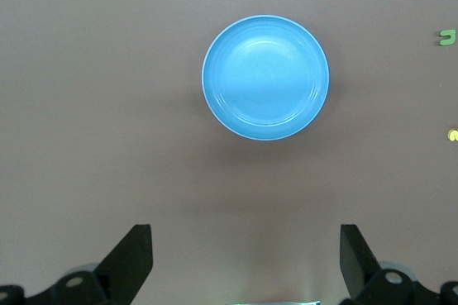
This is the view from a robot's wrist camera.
**In the wrist camera's image, what's the vertical gap between the blue plate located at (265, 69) and the gripper's pointing direction? Answer in a sentence.**
In the eye-in-hand camera, the up/down gap between the gripper's aim and the blue plate is 9.7 cm up.

**I'd like the distance from the camera to the blue plate. Answer in a sentence.**
From the viewpoint of this photo, the blue plate is 51.2 cm away.

**How much lateral travel brings the tool tip in line with the blue plate? Answer in a sentence.**
To be in line with the blue plate, the fingertips should slide 0.7 cm to the right.

